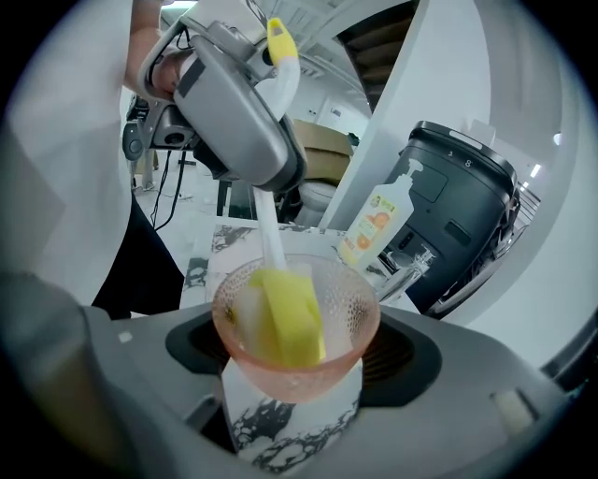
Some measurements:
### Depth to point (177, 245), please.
about 104.0 centimetres

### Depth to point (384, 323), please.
about 6.7 centimetres

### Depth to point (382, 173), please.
about 79.5 centimetres

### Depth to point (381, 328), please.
about 6.9 centimetres

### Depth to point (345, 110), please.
about 276.3 centimetres

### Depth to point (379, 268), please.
about 36.0 centimetres

